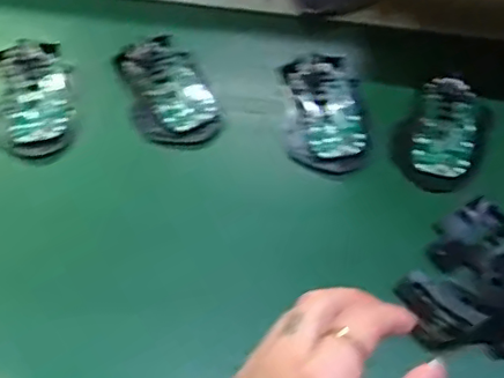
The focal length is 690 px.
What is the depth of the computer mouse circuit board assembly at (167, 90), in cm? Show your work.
Edge pixels: (152, 38), (192, 147)
Real span ≈ 9.9 cm
Span in pixels = √((192 − 152)² + (147 − 38)²) = 116 px
Distance = focal length × real span ÷ span in pixels = 690 × 9.9 ÷ 116 = 58.9 cm
